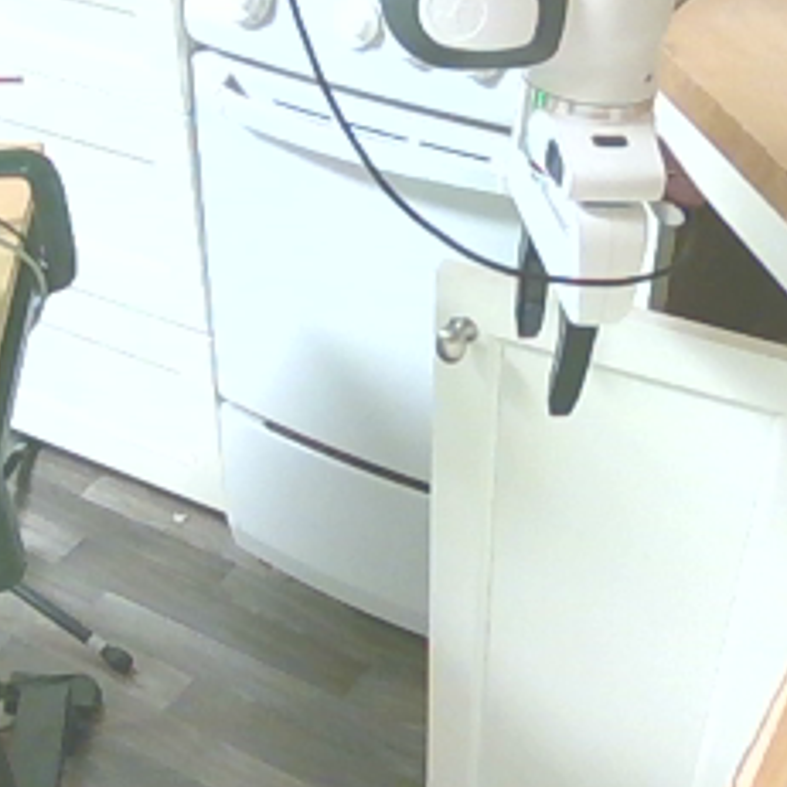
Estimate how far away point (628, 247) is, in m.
0.809
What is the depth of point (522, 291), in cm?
97.8
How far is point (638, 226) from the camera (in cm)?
80.7
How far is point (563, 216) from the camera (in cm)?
86.0
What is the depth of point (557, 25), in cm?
77.5
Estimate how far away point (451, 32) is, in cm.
77.4
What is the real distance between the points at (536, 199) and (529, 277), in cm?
7.5
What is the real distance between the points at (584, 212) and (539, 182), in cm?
11.0
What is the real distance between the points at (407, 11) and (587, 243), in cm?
17.0
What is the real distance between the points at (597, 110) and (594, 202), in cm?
5.7
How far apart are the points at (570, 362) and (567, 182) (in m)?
0.149
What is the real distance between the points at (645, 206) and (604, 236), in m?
0.033
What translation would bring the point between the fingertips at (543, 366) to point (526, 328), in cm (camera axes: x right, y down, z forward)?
-1.1, -2.8, 2.7
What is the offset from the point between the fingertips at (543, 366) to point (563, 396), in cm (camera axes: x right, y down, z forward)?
1.2, 2.2, -4.1
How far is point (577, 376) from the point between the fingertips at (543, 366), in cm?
5.7
